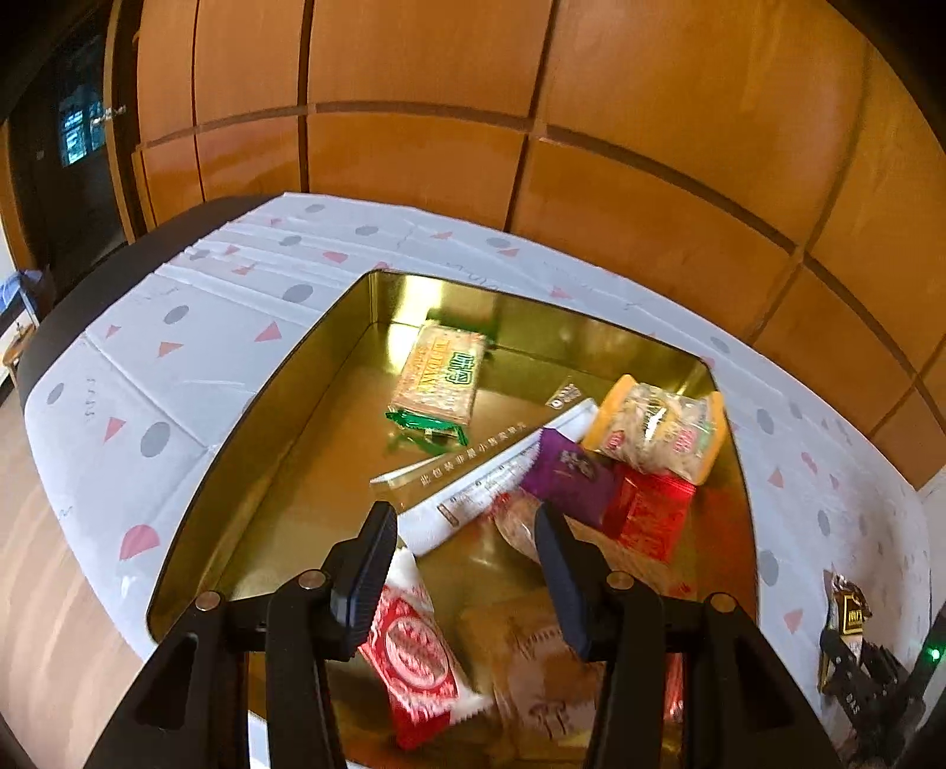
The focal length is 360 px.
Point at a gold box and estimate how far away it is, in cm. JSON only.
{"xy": [278, 408], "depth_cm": 18.5}
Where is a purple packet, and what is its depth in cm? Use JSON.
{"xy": [567, 473], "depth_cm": 18.5}
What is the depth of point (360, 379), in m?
0.249
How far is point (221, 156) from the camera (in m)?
0.497
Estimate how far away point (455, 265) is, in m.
0.365
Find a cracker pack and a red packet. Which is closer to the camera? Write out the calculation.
Cracker pack: pixel (440, 378), depth: about 22.6 cm
Red packet: pixel (647, 511), depth: about 19.4 cm
Depths: 19.4 < 22.6
Closer: red packet
